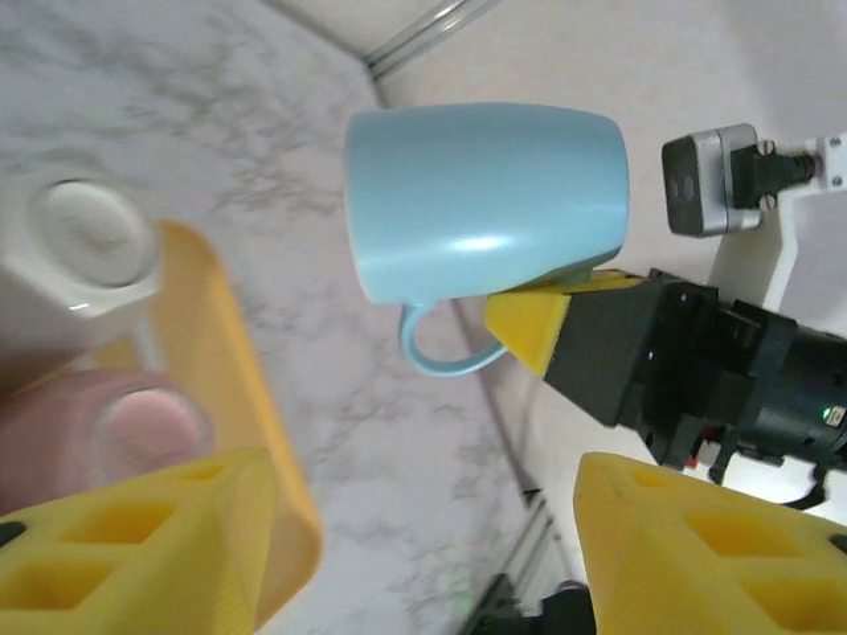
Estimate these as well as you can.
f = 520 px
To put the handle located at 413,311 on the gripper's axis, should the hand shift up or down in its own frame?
Down.
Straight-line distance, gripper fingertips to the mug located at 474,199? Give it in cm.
11.7 cm.
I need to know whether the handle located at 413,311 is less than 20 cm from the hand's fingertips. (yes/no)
Yes.
